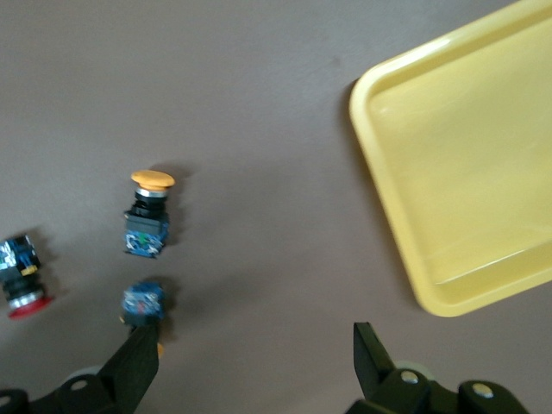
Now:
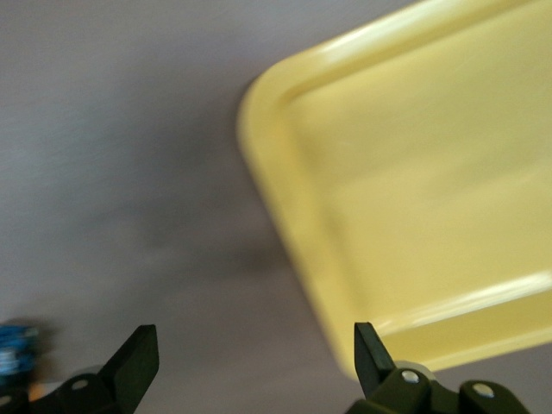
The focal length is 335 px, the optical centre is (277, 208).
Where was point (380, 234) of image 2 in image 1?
[433, 190]
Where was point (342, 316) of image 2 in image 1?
[414, 251]
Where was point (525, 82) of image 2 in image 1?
[517, 80]
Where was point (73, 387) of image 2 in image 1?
on the gripper
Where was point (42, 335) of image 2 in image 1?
[171, 289]
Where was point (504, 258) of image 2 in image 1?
[525, 209]
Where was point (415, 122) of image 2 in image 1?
[450, 108]
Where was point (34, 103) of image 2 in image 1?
[208, 101]
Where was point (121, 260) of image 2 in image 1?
[245, 217]
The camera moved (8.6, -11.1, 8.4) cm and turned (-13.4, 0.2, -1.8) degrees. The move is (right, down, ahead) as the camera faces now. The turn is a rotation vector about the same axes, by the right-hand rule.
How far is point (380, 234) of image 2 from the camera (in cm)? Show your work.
Match in image 1: (433, 190)
Lens distortion: small
Without the rotation = (433, 190) rotated by (13.4, -0.2, 1.8) degrees = (439, 114)
Disparity in y = 114 - 234 = -120 px
Pixels from centre = 114 - 208 = -94 px
Depth = (focal length × move down - pixels from centre × move ahead) / disparity = (335 × (-11.1) - (-94) × 8.4) / (-120) = (-3718.5 - (-789.6)) / (-120) = -2928.9 / (-120) = 24.4 cm
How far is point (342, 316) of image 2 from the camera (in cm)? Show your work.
Match in image 1: (414, 251)
Lens distortion: small
Without the rotation = (414, 251) rotated by (13.4, -0.2, 1.8) degrees = (412, 177)
Disparity in y = 177 - 316 = -139 px
Pixels from centre = 177 - 208 = -31 px
Depth = (focal length × move down - pixels from centre × move ahead) / disparity = (335 × (-11.1) - (-31) × 8.4) / (-139) = (-3718.5 - (-260.4)) / (-139) = -3458.1 / (-139) = 24.9 cm
